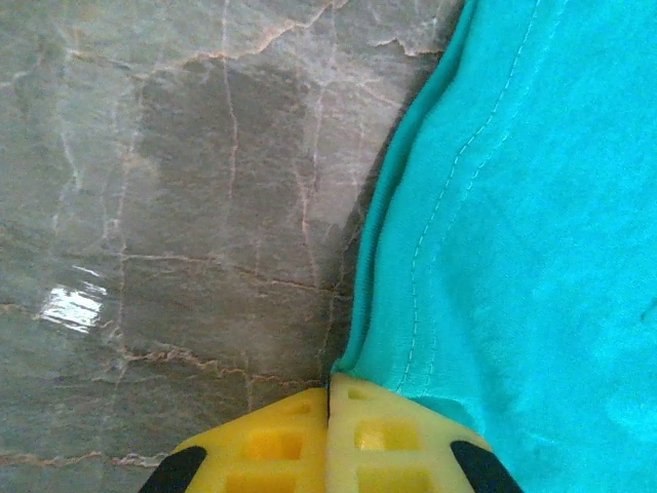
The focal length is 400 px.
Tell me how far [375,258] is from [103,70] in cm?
6.2

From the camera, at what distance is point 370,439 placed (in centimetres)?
7.1

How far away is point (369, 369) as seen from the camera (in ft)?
0.295

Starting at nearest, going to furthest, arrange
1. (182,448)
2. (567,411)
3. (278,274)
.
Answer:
(182,448)
(278,274)
(567,411)

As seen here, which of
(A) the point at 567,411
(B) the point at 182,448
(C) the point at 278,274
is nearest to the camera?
(B) the point at 182,448

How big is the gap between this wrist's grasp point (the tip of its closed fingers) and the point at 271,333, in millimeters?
21

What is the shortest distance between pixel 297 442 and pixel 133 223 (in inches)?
1.98

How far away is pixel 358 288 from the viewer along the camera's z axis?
0.088m

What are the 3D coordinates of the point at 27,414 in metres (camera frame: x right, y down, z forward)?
(-0.060, 0.034, 0.082)

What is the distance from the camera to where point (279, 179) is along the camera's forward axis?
0.264 feet

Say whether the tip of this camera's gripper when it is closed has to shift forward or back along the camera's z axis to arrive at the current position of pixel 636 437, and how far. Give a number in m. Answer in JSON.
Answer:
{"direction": "forward", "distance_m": 0.022}

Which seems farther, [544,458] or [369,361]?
[544,458]

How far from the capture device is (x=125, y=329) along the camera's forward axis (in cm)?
8.1

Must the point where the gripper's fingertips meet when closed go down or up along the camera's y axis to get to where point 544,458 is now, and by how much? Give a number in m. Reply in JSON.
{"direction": "down", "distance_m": 0.024}

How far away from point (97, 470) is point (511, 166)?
113 mm

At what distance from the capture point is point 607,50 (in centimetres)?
8.7

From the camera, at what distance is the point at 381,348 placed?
9.0cm

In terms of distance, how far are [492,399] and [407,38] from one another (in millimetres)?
86

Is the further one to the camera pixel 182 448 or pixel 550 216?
pixel 550 216

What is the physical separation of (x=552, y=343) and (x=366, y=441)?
60 millimetres

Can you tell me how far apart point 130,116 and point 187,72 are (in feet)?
0.042

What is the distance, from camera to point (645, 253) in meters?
0.102

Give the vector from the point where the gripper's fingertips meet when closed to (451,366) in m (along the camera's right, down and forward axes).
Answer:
(0.029, -0.007, 0.001)

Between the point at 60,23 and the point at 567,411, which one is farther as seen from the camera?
the point at 567,411

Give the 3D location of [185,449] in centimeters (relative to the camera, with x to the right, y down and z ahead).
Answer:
(-2.2, 3.2, 6.4)

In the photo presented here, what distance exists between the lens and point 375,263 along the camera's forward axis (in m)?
0.087

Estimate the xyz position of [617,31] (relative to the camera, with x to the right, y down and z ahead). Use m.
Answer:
(0.064, -0.047, 0.087)
